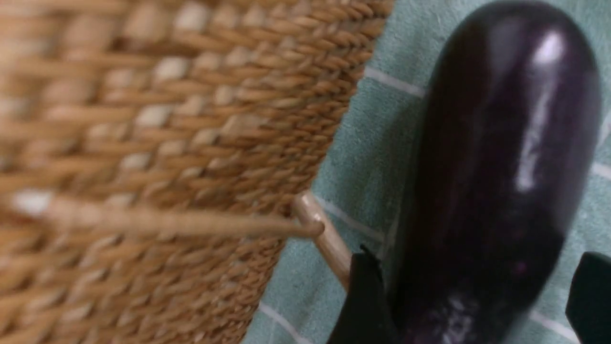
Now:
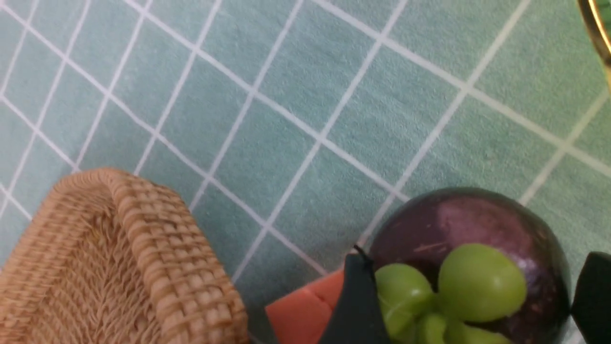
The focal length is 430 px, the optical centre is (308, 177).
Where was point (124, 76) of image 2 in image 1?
out of view
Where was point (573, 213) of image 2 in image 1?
out of view
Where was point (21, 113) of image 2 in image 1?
out of view
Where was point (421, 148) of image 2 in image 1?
out of view
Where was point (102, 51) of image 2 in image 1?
out of view
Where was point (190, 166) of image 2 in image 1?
out of view
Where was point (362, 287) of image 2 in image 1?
on the gripper
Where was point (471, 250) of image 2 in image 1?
out of view
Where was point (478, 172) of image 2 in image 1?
out of view
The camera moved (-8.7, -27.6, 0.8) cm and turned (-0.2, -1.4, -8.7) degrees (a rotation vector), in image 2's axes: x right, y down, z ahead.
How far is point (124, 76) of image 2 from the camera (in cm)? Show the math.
In image 1: out of view, so can't triangulate
Depth ≈ 24.9 cm
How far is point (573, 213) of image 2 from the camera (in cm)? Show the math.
In image 1: out of view, so can't triangulate
Depth ≈ 15.4 cm
